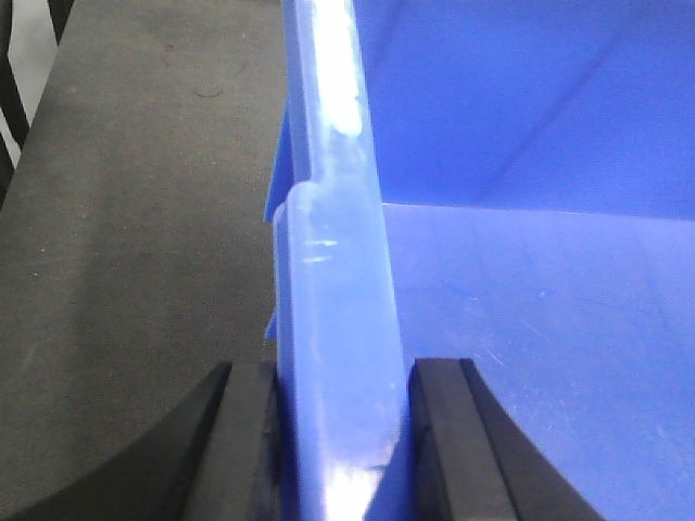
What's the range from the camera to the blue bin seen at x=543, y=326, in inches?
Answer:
12.0 in.
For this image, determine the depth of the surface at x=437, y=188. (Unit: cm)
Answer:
33.0 cm.
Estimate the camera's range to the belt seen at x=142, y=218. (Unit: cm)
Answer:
53.2 cm.
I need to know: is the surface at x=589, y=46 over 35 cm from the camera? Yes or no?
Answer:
No.
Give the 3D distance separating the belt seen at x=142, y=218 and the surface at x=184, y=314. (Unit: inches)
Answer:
4.9 in.
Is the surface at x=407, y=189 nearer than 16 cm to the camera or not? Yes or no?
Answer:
No.
